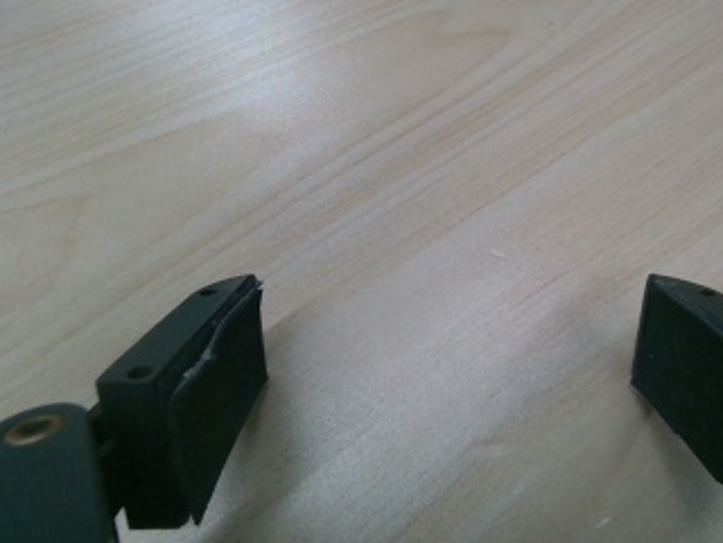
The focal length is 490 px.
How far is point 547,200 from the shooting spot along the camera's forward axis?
129 mm

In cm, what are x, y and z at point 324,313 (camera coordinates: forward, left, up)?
(12.0, 0.9, -1.0)

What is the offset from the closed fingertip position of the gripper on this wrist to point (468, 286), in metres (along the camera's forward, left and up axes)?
(0.007, -0.007, 0.004)

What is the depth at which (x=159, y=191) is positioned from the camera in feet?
0.46

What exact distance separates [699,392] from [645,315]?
1.7 cm

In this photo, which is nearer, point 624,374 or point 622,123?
point 624,374

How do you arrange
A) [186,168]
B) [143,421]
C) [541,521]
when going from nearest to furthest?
1. [143,421]
2. [541,521]
3. [186,168]

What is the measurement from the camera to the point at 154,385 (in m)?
0.06

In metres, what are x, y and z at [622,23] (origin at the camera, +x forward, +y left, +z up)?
(0.159, -0.089, 0.084)

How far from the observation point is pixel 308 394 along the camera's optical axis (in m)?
0.11

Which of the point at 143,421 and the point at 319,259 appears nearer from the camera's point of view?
the point at 143,421

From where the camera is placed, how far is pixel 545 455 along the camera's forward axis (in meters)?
0.10

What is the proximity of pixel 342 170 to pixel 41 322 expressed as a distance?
0.08 metres

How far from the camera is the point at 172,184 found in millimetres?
140

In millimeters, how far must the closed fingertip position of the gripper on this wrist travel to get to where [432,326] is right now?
7

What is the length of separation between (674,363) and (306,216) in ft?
0.30

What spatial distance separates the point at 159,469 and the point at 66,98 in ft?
0.45

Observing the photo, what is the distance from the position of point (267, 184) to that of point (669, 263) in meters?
0.11

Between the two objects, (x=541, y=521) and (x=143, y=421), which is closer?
(x=143, y=421)

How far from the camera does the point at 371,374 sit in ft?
0.37

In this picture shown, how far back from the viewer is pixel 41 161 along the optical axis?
14.6 cm

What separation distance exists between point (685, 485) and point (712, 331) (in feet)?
0.16

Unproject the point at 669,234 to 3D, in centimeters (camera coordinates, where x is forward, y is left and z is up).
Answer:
(12.2, -8.1, 1.0)

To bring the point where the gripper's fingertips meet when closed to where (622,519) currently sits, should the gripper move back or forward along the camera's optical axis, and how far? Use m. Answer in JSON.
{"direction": "back", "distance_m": 0.017}

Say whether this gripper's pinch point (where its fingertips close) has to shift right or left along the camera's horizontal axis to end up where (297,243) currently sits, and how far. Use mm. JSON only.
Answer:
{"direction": "left", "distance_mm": 35}

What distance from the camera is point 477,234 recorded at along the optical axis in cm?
12.6

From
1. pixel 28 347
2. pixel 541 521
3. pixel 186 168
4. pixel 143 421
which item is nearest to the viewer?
pixel 143 421
